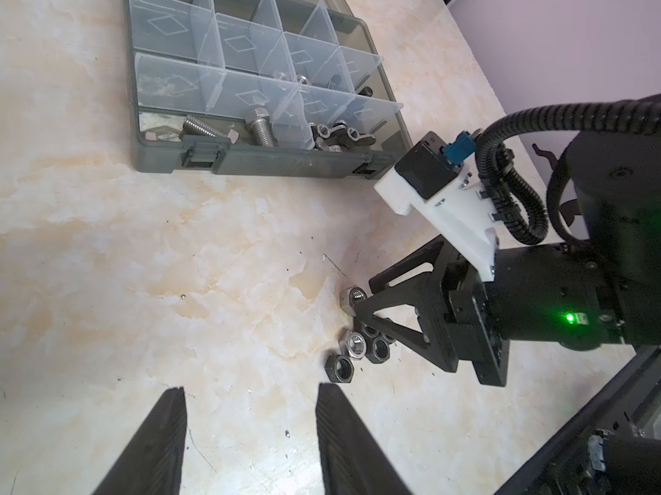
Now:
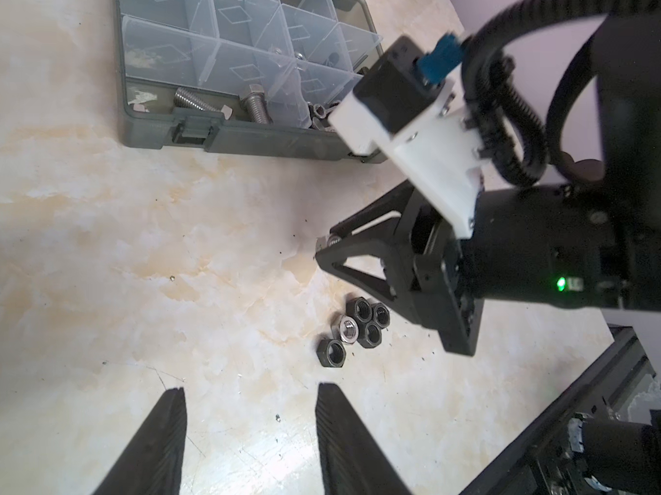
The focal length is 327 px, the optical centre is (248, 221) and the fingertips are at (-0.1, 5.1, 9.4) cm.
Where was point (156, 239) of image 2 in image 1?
[167, 259]
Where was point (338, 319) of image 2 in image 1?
[346, 335]
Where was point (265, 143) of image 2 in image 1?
[271, 164]
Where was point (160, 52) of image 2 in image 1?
[169, 82]
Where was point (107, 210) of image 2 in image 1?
[121, 232]
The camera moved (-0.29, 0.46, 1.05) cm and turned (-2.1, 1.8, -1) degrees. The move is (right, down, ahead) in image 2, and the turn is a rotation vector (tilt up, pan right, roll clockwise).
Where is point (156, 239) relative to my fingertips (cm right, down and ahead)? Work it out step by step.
Same point in image 1: (167, 259)
Lens distortion: small
With the camera's turn undone = (167, 259) rotated by (2.1, -1.8, 1) degrees = (156, 246)
Shift in y = 246 - 239 = 7 px, too small to triangulate
Depth by eye: about 24.5 cm
Right of the camera = (x - centre x) * depth / focal length = (156 - 248) * 24.5 / 327 = -6.9 cm
Down from the camera = (y - centre y) * depth / focal length = (239 - 221) * 24.5 / 327 = 1.3 cm
From the fingertips = (right, down, depth) - fingertips = (-6.9, 1.3, 24.5) - (-0.1, 5.1, 9.4) = (-6.8, -3.8, 15.1) cm
Between the fingers? no
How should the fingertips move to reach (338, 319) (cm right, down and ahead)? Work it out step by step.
Same point in image 1: (346, 335)
Lens distortion: small
With the camera's turn undone = (346, 335) rotated by (2.1, -1.8, 1) degrees = (332, 322)
Shift in x = 332 - 338 = -6 px, too small to triangulate
Depth by eye: about 28.8 cm
Right of the camera: about 8.0 cm
Down from the camera: about 8.1 cm
From the fingertips = (right, down, depth) - fingertips = (8.0, 8.1, 28.8) - (-0.1, 5.1, 9.4) = (8.1, 3.0, 19.4) cm
Between the fingers? no
